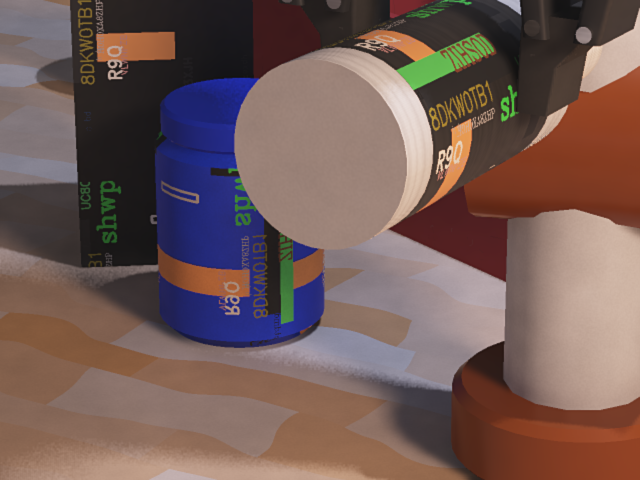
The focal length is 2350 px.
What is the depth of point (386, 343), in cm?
114.2
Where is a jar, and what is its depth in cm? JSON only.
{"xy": [223, 233], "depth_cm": 111.0}
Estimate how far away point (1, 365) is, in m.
1.12
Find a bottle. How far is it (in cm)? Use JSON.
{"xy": [386, 121], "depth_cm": 58.6}
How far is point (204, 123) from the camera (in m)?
1.10
